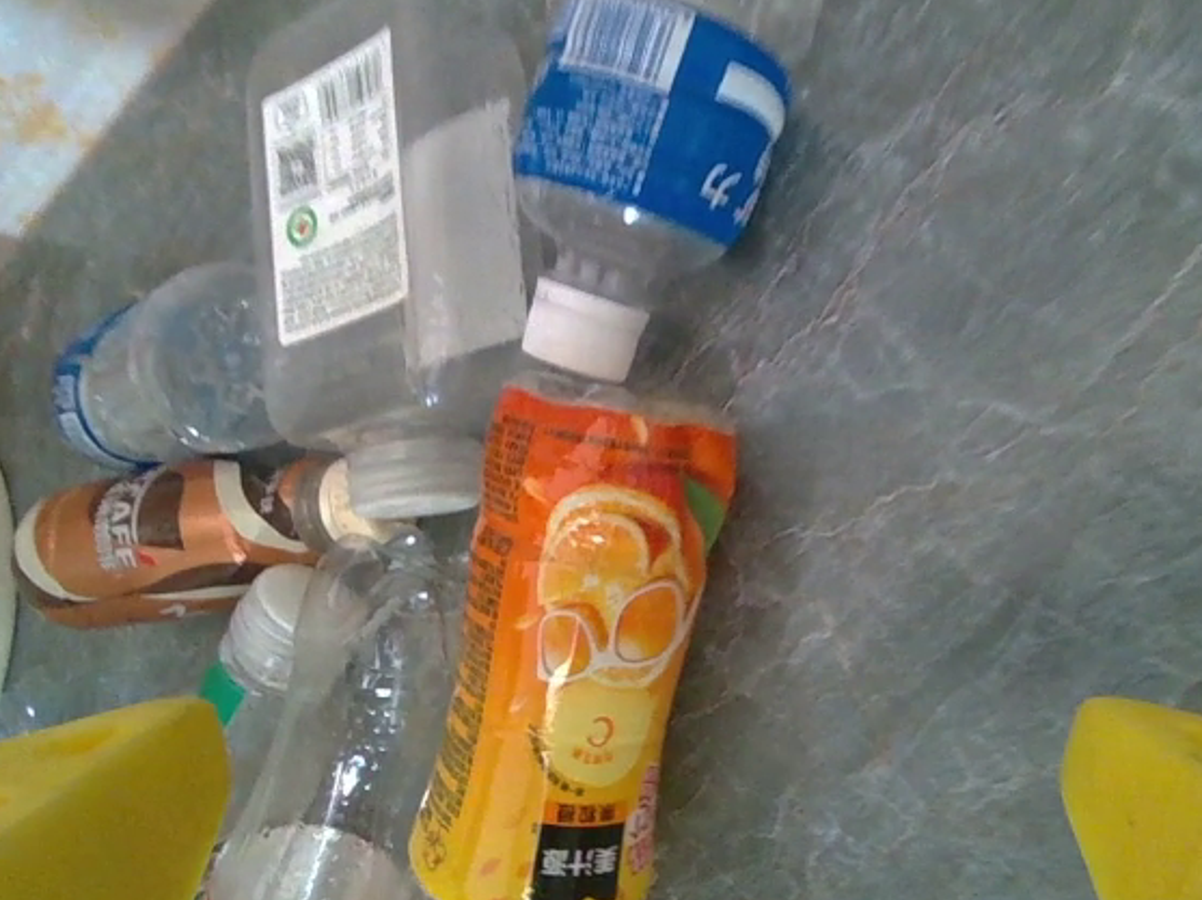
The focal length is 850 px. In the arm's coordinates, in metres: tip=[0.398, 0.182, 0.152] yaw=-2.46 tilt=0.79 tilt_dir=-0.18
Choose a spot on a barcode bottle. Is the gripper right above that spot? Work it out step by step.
Barcode bottle: pixel (659, 102)
Going straight down, the gripper lands at: (947, 619)
Gap right in the image ≈ -0.042 m
Gap up in the image ≈ 0.118 m
Image right, in the arm's axes = (cos(yaw), sin(yaw)) = (cos(-2.46), sin(-2.46)) = (-0.777, -0.630)
Image up, in the arm's axes = (-sin(yaw), cos(yaw)) = (0.630, -0.777)
Move = gap right * image right + gap up * image up = -0.042 * (-0.777, -0.630) + 0.118 * (0.630, -0.777) = (0.107, -0.065) m
Goal = tip + move = (0.398, 0.182) + (0.107, -0.065) = (0.505, 0.117) m
Distance to move = sqrt(0.107^2 + (-0.065)^2) = 0.125 m
Lined up (within 0.02 m)? 0.125 >= 0.02, so no
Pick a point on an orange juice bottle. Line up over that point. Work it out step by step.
Orange juice bottle: pixel (605, 480)
Going straight down, the gripper lands at: (947, 619)
Gap right in the image ≈ -0.057 m
Gap up in the image ≈ 0.033 m
Image right, in the arm's axes = (cos(yaw), sin(yaw)) = (cos(-2.46), sin(-2.46)) = (-0.777, -0.630)
Image up, in the arm's axes = (-sin(yaw), cos(yaw)) = (0.630, -0.777)
Move = gap right * image right + gap up * image up = -0.057 * (-0.777, -0.630) + 0.033 * (0.630, -0.777) = (0.065, 0.010) m
Goal = tip + move = (0.398, 0.182) + (0.065, 0.010) = (0.463, 0.192) m
Distance to move = sqrt(0.065^2 + 0.010^2) = 0.066 m
Lined up to begin with (within 0.02 m)? 0.066 >= 0.02, so no
